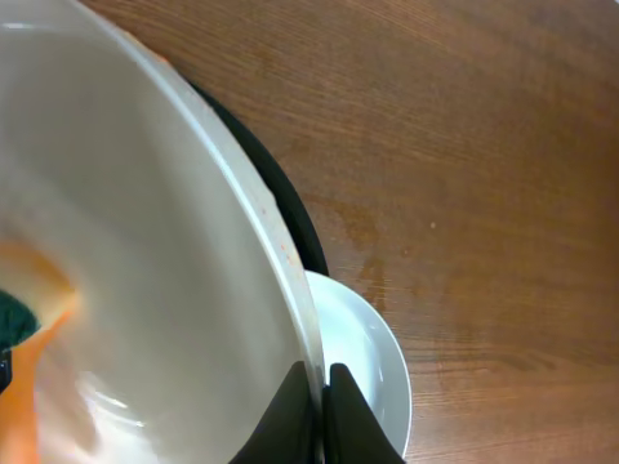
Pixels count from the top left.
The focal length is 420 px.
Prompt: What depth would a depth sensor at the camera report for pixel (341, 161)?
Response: 310 millimeters

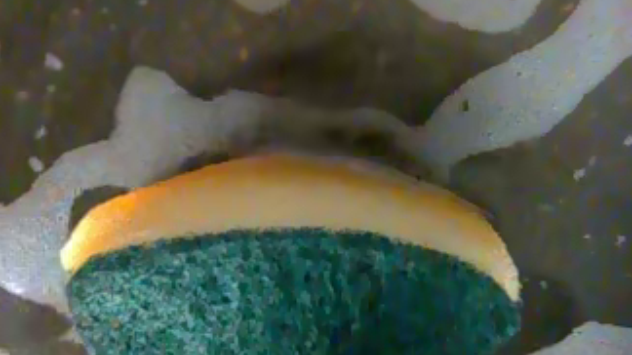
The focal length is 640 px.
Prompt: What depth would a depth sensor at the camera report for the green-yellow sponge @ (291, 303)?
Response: 74 millimeters

